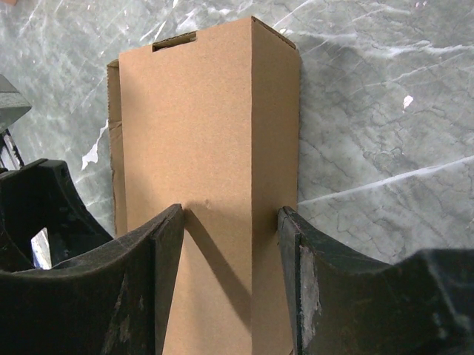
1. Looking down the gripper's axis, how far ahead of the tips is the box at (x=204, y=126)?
2.3 centimetres forward.
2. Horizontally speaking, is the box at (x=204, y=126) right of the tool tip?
Nope.
